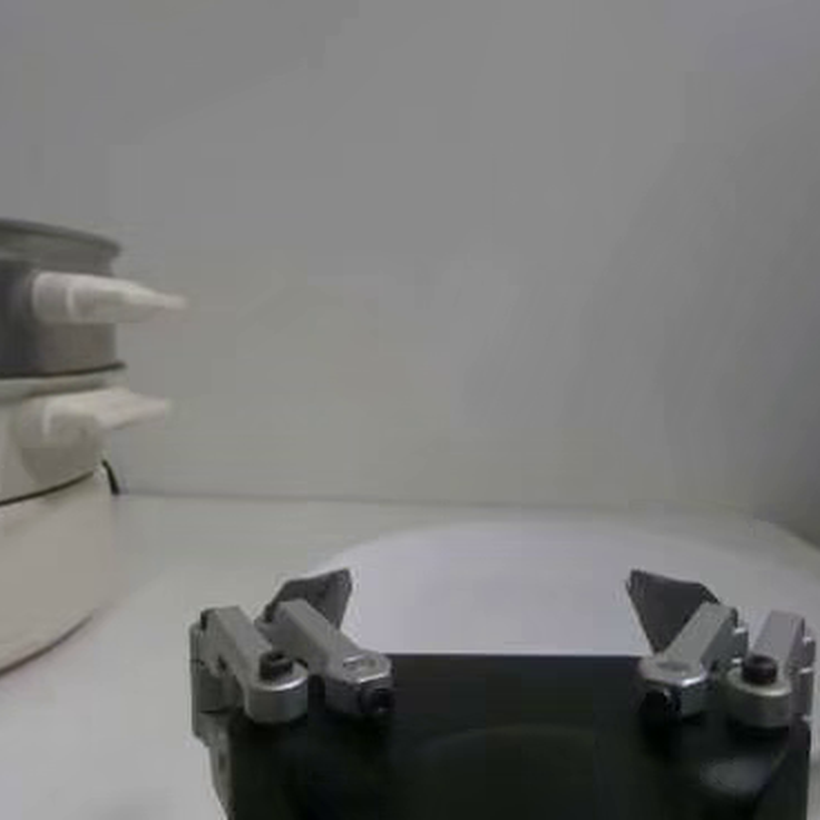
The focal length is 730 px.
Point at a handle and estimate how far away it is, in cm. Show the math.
Pixel: (61, 420)
Endpoints: (15, 426), (168, 406)
Size in pixels = sqrt((168 - 15)^2 + (426 - 406)^2) = 154 px
Real size: about 8.2 cm
Depth = focal length * real size / size in pixels = 730 * 8.2 / 154 = 38.9 cm
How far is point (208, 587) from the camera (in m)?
0.498
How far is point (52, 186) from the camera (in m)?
0.689
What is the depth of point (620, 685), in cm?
15.7
